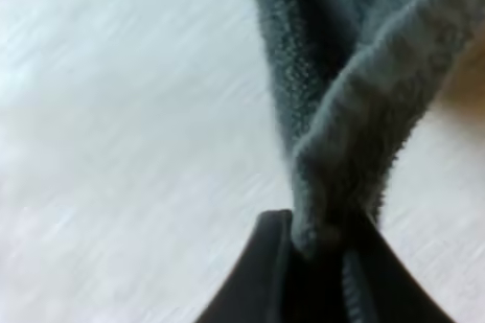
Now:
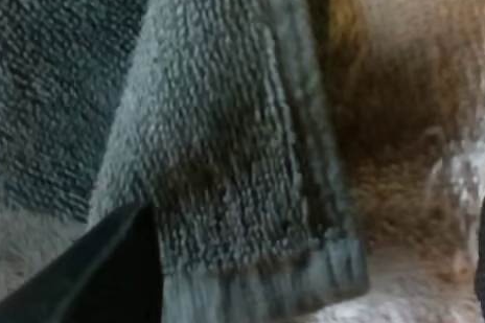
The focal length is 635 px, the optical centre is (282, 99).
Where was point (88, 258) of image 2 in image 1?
on the gripper
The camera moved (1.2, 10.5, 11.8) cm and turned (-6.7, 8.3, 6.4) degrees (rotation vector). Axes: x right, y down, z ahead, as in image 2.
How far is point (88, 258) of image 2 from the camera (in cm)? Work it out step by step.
Same point in image 1: it moves with the camera, so can't triangulate
Depth by eye ≈ 9.0 cm
